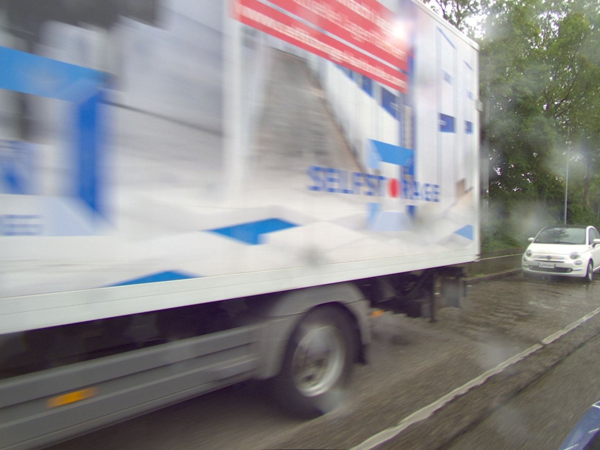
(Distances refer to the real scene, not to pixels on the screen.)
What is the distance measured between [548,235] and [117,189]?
1377cm

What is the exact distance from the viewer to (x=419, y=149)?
12.4 ft

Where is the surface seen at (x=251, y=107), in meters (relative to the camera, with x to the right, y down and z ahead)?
(-0.31, -0.73, 2.40)

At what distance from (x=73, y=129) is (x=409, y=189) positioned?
2869 mm

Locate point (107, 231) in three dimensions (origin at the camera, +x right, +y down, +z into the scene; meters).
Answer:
(-0.95, 0.03, 1.86)

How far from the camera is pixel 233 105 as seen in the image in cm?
233

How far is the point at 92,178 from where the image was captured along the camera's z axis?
1.84m

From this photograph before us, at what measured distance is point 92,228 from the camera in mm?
1817

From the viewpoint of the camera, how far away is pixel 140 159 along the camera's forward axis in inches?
77.9

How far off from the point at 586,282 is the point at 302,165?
10.3 metres

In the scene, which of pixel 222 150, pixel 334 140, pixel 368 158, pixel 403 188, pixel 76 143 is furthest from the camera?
pixel 403 188

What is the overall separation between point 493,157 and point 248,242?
24.8 metres

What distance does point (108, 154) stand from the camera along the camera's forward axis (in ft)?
6.17

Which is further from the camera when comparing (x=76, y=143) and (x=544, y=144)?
(x=544, y=144)

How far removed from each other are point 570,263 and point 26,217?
1171 centimetres

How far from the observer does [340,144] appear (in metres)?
3.00

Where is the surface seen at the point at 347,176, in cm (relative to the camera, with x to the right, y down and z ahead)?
(40, -39, 308)

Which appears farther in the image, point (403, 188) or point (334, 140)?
point (403, 188)

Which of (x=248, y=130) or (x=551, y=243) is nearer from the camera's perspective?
(x=248, y=130)

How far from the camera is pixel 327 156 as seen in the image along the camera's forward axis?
9.58 ft

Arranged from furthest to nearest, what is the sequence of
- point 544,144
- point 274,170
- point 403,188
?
1. point 544,144
2. point 403,188
3. point 274,170

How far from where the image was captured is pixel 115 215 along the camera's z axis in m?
1.90

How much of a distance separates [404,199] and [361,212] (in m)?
0.66
